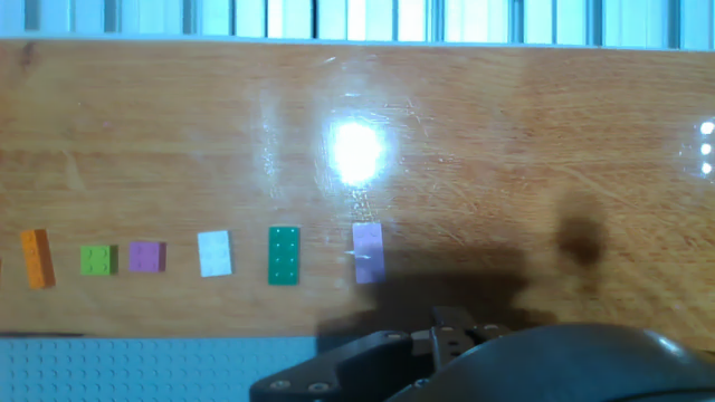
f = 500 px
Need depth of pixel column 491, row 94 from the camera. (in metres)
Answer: Approximately 0.285 metres.
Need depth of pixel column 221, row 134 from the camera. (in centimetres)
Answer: Approximately 28.4 centimetres.
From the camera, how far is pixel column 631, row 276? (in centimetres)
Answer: Approximately 28.5 centimetres.
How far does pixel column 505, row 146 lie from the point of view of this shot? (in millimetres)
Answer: Approximately 285 millimetres.
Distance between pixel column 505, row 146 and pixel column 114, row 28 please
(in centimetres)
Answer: Approximately 23.0 centimetres.
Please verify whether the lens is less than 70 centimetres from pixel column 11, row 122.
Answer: Yes.
